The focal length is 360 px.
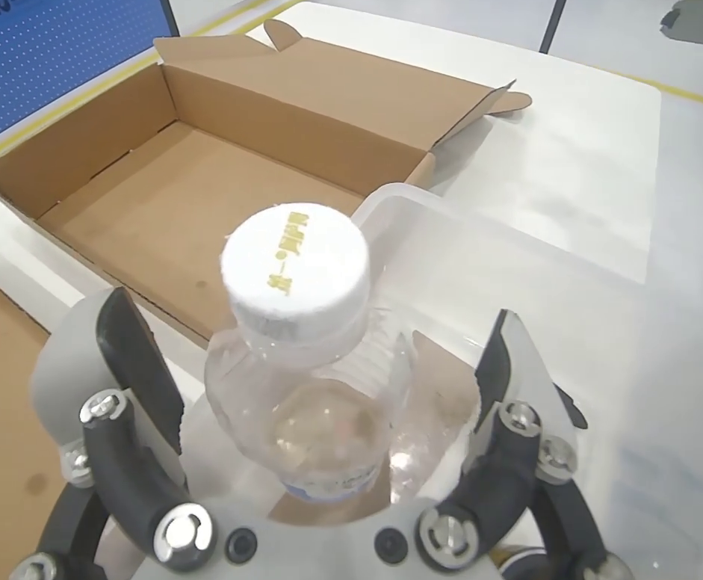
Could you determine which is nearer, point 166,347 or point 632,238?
point 166,347

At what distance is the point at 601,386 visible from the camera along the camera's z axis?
0.237m

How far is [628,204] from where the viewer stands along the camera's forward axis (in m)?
0.363

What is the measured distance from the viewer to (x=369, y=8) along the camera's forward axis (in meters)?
2.612

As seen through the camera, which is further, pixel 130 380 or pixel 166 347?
pixel 166 347

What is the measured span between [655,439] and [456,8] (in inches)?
127.90

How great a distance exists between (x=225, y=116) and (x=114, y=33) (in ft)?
7.615

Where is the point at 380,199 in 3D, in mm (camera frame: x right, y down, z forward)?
(17, -52, 209)

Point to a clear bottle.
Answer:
(324, 405)

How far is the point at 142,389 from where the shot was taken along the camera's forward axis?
0.295 ft

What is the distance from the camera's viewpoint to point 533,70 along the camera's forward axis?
50.8cm

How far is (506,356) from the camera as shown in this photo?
0.106 meters

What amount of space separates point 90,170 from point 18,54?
6.777ft

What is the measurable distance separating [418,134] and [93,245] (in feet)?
1.001

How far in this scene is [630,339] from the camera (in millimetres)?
201

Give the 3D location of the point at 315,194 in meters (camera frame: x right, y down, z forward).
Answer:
(-0.035, -0.092, 0.345)

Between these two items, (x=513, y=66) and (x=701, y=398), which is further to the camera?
(x=513, y=66)

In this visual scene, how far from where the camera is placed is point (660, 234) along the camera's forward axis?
137.5 cm
